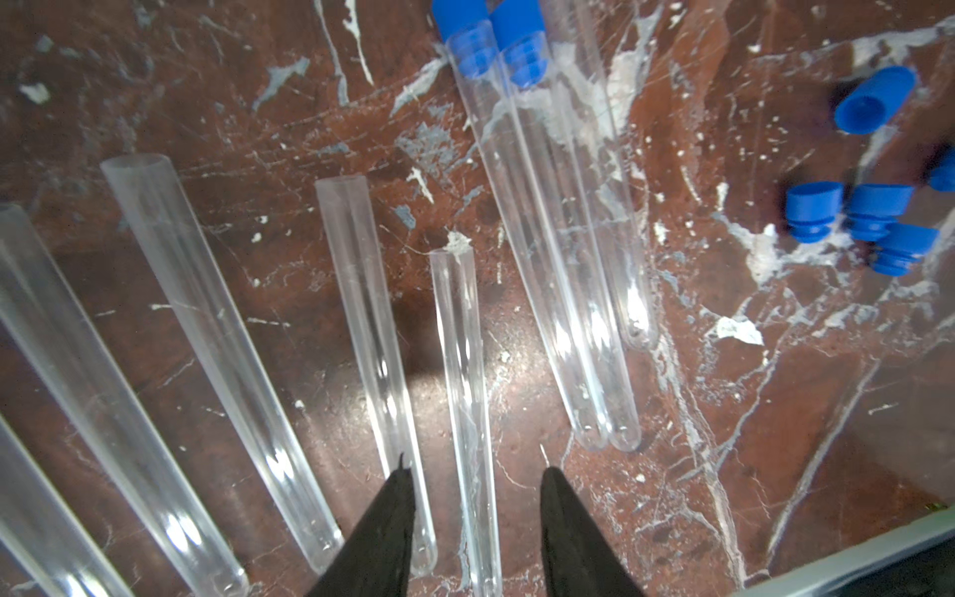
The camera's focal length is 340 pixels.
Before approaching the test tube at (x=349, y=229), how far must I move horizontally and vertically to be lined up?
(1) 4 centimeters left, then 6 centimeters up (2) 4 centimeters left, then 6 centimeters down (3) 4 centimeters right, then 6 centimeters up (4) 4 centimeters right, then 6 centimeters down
(1) 4 centimeters left, then 6 centimeters up

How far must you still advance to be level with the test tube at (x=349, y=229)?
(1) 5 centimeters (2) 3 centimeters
(1) 5 centimeters

